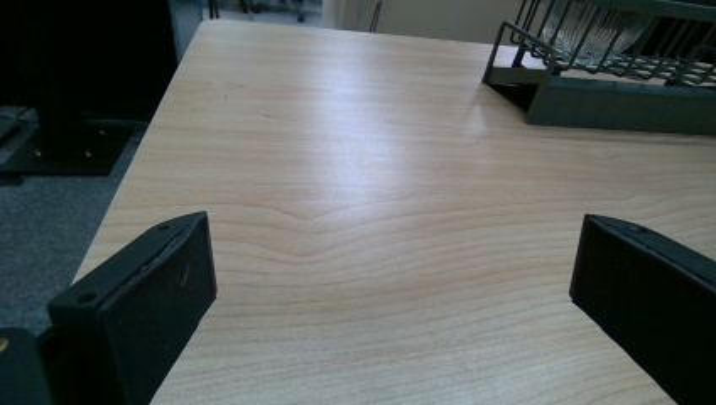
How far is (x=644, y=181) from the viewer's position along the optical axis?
263 millimetres

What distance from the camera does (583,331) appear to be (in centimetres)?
15.5

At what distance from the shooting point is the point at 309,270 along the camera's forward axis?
162 millimetres

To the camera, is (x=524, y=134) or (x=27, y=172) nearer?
(x=524, y=134)

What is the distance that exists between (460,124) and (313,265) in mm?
191

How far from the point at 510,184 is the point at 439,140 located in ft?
0.200

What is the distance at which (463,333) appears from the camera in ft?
0.482

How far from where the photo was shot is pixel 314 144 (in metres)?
0.242

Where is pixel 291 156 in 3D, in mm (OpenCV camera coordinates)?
(-42, -29, 228)

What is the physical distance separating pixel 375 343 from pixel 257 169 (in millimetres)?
122

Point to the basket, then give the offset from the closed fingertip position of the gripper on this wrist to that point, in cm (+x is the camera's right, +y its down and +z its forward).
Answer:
(610,93), offset (20.1, -9.9, 19.0)

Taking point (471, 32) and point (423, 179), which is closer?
point (423, 179)

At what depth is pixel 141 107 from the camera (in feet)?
4.232

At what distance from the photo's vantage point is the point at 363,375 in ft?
0.423

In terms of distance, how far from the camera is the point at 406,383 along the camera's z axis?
0.129m

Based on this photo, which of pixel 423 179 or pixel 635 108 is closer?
pixel 423 179

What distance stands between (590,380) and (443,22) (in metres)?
1.703

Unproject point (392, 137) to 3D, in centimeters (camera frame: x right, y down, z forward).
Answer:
(2.5, -4.7, 26.3)
